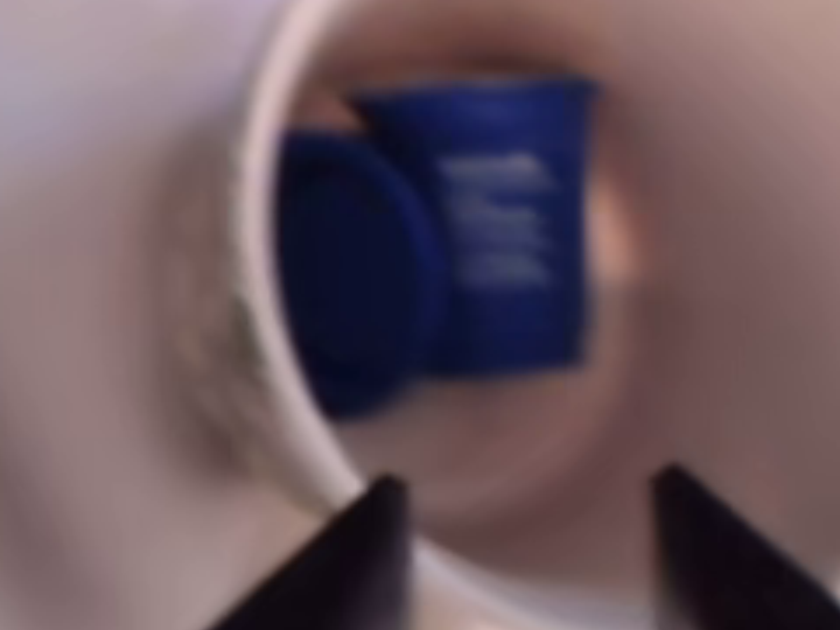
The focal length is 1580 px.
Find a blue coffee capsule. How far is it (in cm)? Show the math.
Location: (495, 155)
Edge pixels: (474, 82), (474, 376)
Apparent size = 376 - 82 = 294 px
Actual size ≈ 4.8 cm
Distance = focal length × actual size / apparent size = 1580 × 4.8 / 294 = 25.8 cm
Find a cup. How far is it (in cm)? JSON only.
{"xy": [782, 278], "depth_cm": 24.7}
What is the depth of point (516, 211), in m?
0.258
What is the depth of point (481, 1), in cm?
25.3
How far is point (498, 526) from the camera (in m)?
0.261
